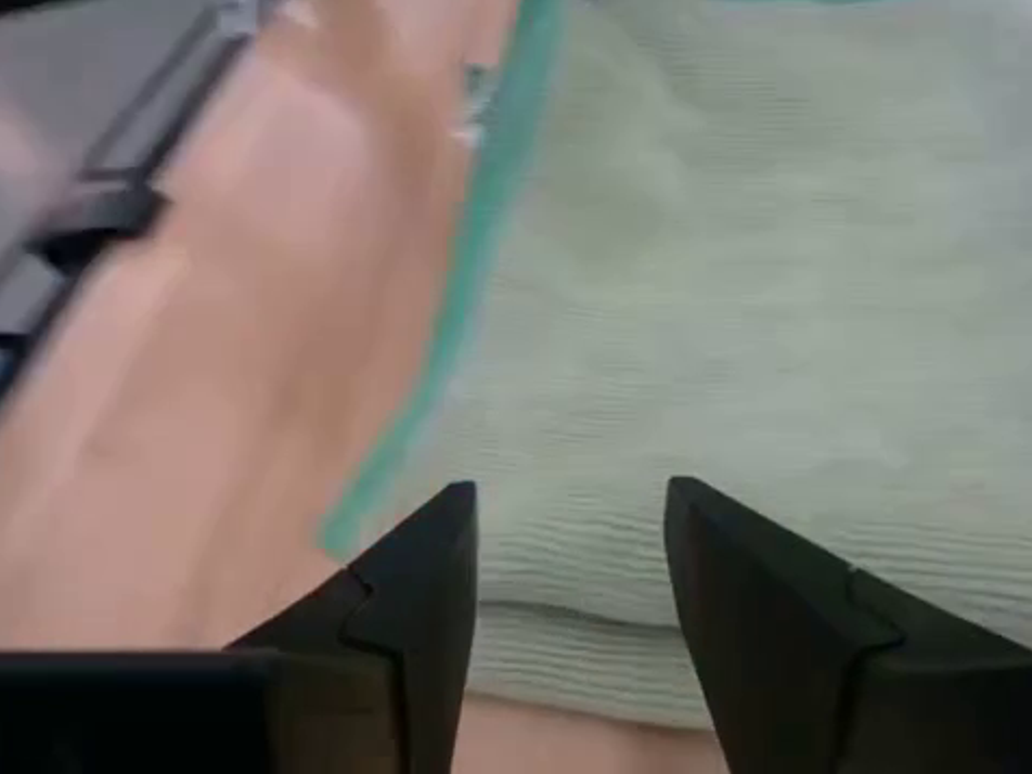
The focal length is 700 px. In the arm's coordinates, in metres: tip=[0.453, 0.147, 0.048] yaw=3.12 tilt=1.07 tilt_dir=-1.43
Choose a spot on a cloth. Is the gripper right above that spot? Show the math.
Cloth: pixel (783, 319)
Where the gripper would land: (622, 625)
Error right in the image ≈ 0.051 m
Error up in the image ≈ 0.077 m
Image right, in the arm's axes = (cos(yaw), sin(yaw)) = (cos(3.12), sin(3.12)) = (-1.000, 0.022)
Image up, in the arm's axes = (-sin(yaw), cos(yaw)) = (-0.022, -1.000)
Move = error right × image right + error up × image up = 0.051 × (-1.000, 0.022) + 0.077 × (-0.022, -1.000) = (-0.053, -0.076) m
Goal = tip + move = (0.453, 0.147) + (-0.053, -0.076) = (0.400, 0.071) m
Length of the move = √((-0.053)² + (-0.076)²) = 0.093 m
Lined up (within 0.02 m)? 0.093 ≥ 0.02, so no
